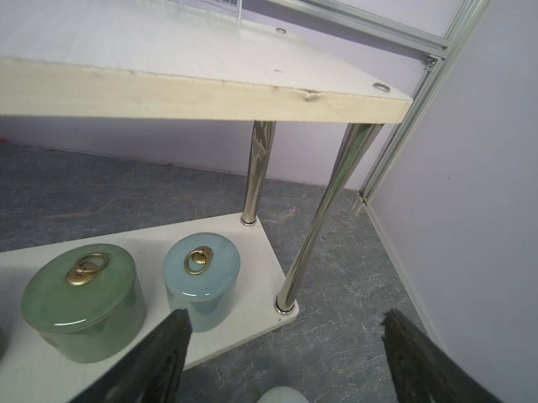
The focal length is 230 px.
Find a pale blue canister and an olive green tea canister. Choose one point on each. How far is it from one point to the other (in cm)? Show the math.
Pale blue canister: at (202, 259), depth ≈ 24.2 cm
Olive green tea canister: at (83, 304), depth ≈ 19.3 cm
Difference in the image plane ≈ 8.8 cm
Depth difference = 24.2 - 19.3 = 4.9 cm
Total distance = sqrt(difference in the image plane^2 + depth difference^2) = sqrt(8.8^2 + 4.9^2) = 10.1 cm
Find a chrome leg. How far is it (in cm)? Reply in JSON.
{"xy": [361, 133], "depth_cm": 16.0}
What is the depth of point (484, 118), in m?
0.421
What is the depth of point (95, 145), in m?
0.540
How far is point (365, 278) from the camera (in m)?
0.491
